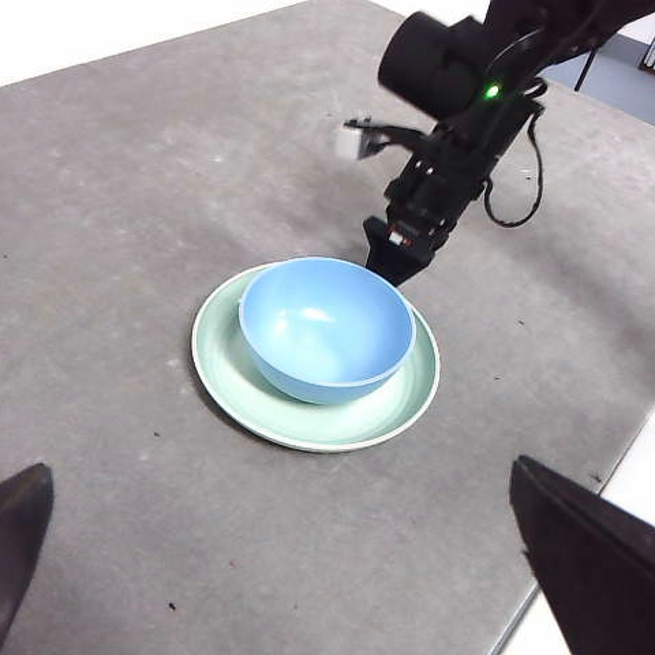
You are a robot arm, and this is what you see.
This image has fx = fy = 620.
how far ahead along the gripper direction is the blue bowl at (330, 330)
Measure in millimetres. Just the number. 393
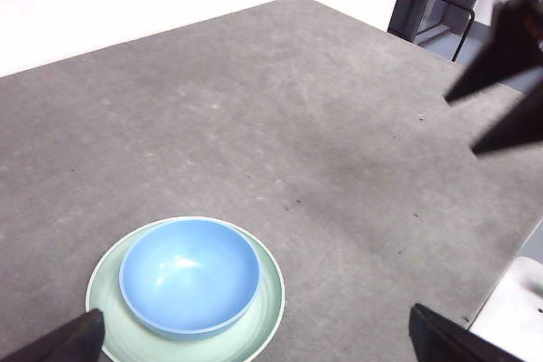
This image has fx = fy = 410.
how far ahead along the gripper direction is the green plate at (154, 358)
Measure in millimetres. Just the number. 212
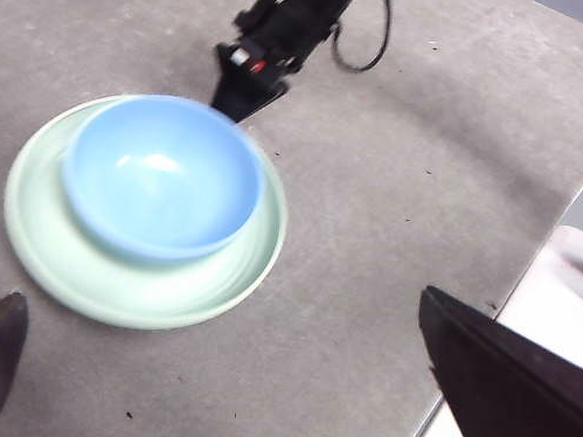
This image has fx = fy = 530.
how far ahead along the gripper direction is the green plate at (122, 292)
Measure in millimetres. Just the number. 225
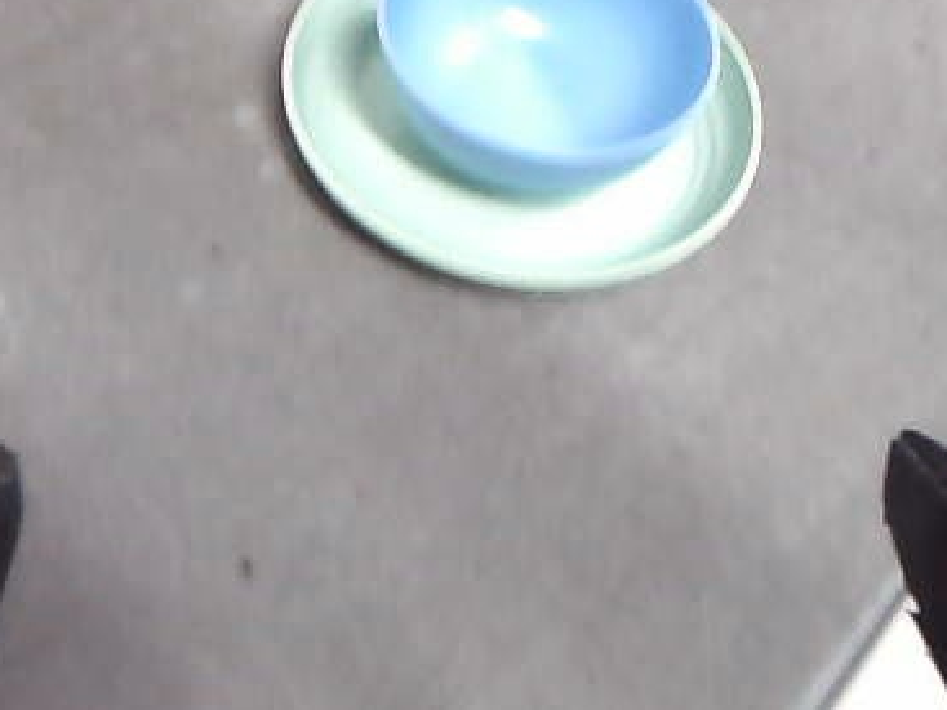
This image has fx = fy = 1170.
how far ahead along the gripper direction is the blue bowl at (550, 45)
Measure in millimetres. Just the number. 409
